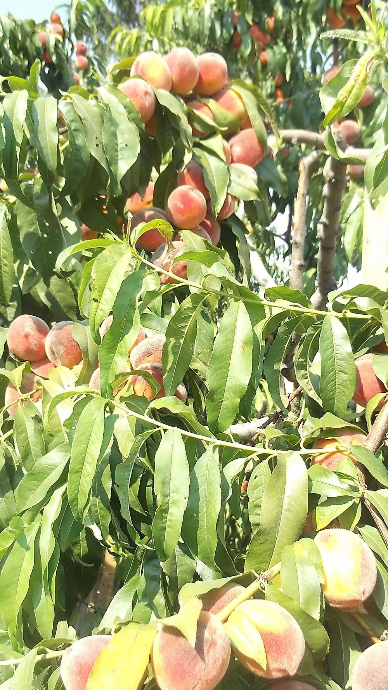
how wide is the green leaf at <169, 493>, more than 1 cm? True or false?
True.
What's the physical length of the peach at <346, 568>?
Approximately 7.0 cm.
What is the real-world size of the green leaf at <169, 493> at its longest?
Approximately 11.6 cm.
